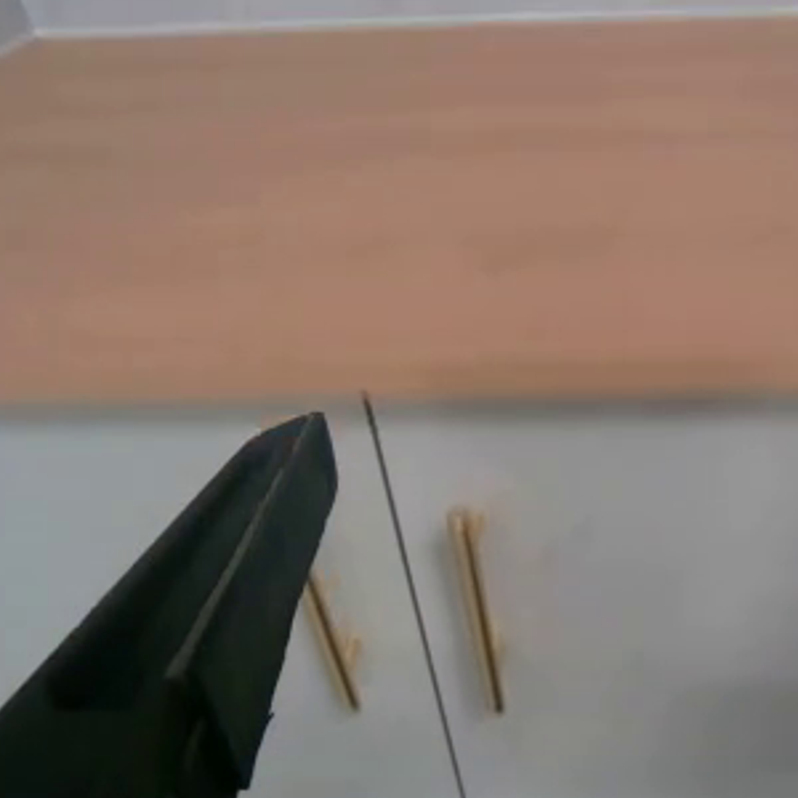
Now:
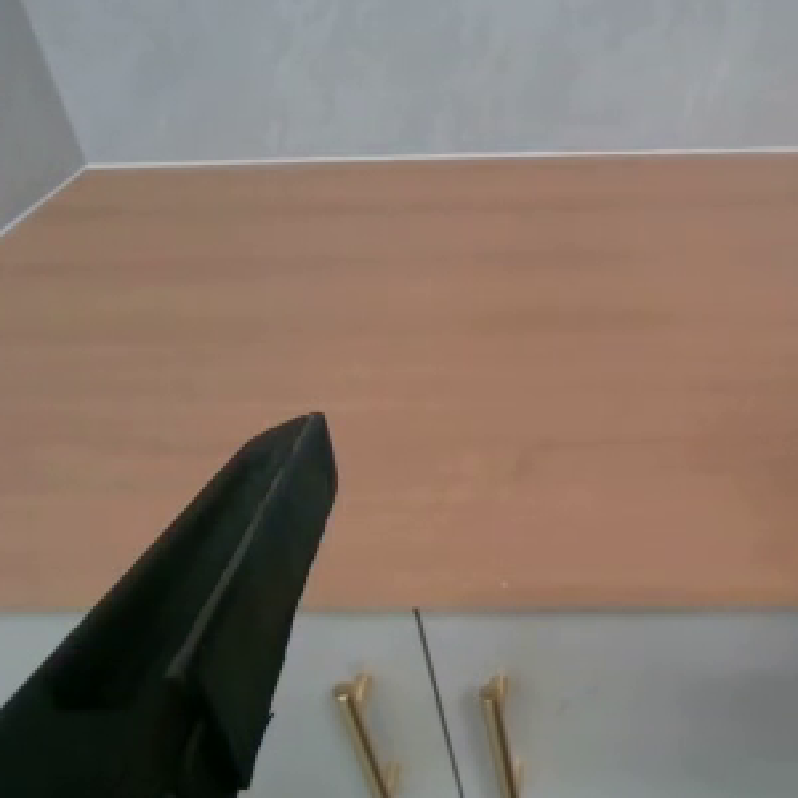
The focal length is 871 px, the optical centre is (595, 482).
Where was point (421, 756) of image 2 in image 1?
[385, 621]
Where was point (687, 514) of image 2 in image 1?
[695, 294]
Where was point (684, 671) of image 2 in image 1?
[693, 494]
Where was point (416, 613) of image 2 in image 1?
[367, 405]
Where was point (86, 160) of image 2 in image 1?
[33, 25]
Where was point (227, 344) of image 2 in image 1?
[168, 165]
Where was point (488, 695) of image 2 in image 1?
[460, 534]
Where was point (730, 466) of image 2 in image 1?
[746, 253]
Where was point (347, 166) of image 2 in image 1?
[321, 32]
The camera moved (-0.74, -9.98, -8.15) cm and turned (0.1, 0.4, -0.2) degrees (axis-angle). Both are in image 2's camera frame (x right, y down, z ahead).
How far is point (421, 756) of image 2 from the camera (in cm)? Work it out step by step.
In image 1: (385, 621)
Lens distortion: small
Corrected for the turn = (385, 621) rotated by (-0.1, -0.4, 0.2) degrees = (378, 622)
Parallax in y = 622 - 756 = -134 px
Pixels from centre = 622 - 482 = 140 px
Depth = (focal length * move down - pixels from centre * move ahead) / parallax = (871 * (-9.98) - 140 * (-8.15)) / (-134) = (-8692.58 - (-1141)) / (-134) = -7551.58 / (-134) = 56.4 cm
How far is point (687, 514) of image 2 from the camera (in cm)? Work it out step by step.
In image 1: (695, 294)
Lens distortion: small
Corrected for the turn = (695, 294) rotated by (-0.1, -0.4, 0.2) degrees = (689, 296)
Parallax in y = 296 - 514 = -218 px
Pixels from centre = 296 - 482 = -186 px
Depth = (focal length * move down - pixels from centre * move ahead) / parallax = (871 * (-9.98) - (-186) * (-8.15)) / (-218) = (-8692.58 - 1515.9) / (-218) = -10208.48 / (-218) = 46.8 cm
